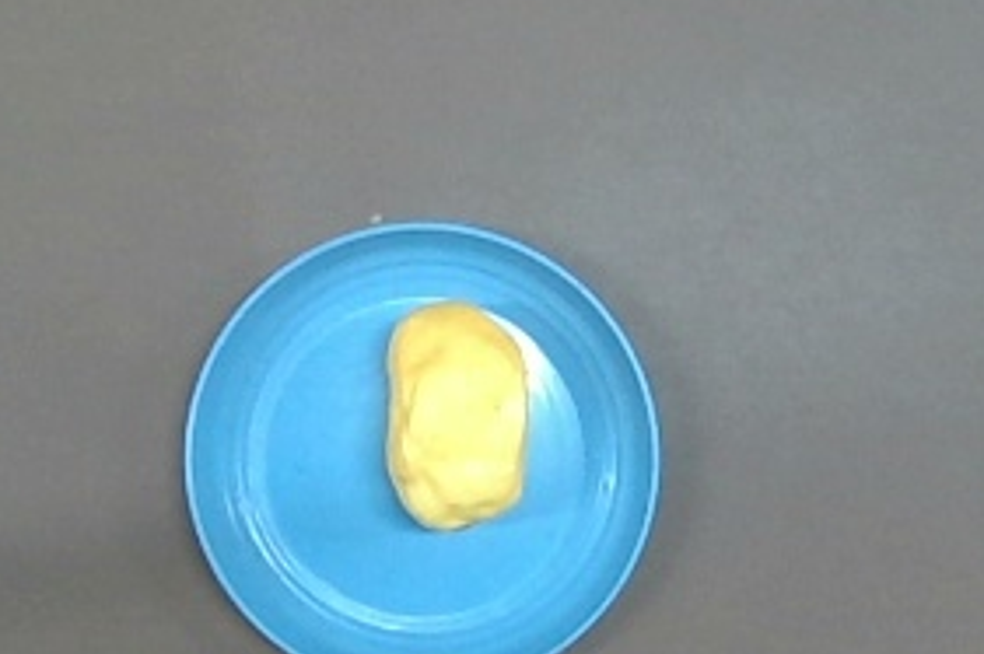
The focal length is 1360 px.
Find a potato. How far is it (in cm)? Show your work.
Pixel: (453, 414)
Endpoints: (456, 530), (464, 303)
Span in the image = √((464 − 456)² + (530 − 303)²) = 227 px
Actual span ≈ 9.3 cm
Depth = focal length × actual span / span in the image = 1360 × 9.3 / 227 = 55.7 cm
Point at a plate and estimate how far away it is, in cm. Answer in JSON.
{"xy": [278, 526], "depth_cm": 57.8}
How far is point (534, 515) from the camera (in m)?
0.583
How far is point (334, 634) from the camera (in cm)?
57.6
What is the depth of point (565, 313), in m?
0.575
